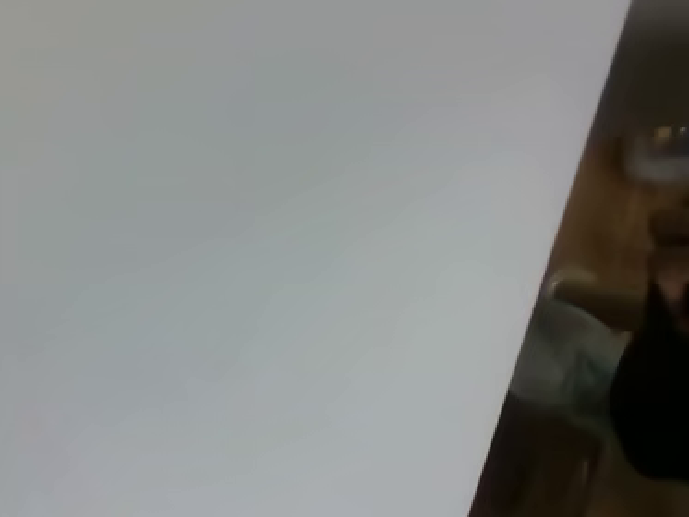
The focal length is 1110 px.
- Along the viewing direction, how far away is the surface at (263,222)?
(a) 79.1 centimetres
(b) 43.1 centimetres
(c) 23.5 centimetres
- (b)
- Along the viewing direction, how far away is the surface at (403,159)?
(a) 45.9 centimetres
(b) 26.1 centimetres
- (a)
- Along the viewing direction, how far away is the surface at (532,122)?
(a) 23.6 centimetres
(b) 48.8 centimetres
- (b)
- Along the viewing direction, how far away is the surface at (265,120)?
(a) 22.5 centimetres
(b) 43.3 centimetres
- (b)
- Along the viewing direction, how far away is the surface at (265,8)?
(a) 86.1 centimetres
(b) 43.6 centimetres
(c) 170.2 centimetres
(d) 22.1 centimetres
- (b)
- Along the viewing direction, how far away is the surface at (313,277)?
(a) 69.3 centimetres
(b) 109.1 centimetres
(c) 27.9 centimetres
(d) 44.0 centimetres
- (d)
